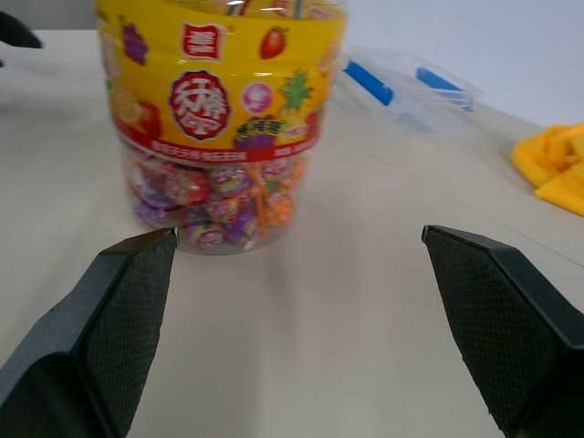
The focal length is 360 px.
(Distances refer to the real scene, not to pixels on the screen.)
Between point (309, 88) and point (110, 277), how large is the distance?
0.469ft

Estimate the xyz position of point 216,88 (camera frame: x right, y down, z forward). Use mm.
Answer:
(-31, -58, 162)

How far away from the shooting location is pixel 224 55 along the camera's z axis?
15.4 centimetres

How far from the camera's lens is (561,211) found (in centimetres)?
36.5

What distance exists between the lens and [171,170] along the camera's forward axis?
194mm

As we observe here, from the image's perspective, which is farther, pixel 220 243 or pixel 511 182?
pixel 511 182

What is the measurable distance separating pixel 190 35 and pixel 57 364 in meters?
0.136

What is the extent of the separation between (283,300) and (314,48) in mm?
135

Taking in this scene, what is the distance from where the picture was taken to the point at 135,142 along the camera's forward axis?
18.7cm

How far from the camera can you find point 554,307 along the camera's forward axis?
0.060 m

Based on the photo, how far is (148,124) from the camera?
176 millimetres

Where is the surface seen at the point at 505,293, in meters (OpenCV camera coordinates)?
(0.041, 0.014, 0.067)

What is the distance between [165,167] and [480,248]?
16.3 centimetres

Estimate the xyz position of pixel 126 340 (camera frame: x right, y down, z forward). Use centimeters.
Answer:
(-3.0, 2.3, 6.8)

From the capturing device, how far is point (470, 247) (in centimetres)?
7.8

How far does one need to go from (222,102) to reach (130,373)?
0.127 meters

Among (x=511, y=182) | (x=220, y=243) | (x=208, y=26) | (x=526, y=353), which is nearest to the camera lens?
(x=526, y=353)

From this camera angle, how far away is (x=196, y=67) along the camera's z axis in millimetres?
156

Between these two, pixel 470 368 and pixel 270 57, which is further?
pixel 270 57

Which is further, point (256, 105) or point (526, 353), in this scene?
point (256, 105)

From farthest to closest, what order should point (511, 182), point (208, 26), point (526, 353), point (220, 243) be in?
1. point (511, 182)
2. point (220, 243)
3. point (208, 26)
4. point (526, 353)

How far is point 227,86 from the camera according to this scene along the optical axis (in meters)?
0.162

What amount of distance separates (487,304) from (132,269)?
7.1 cm
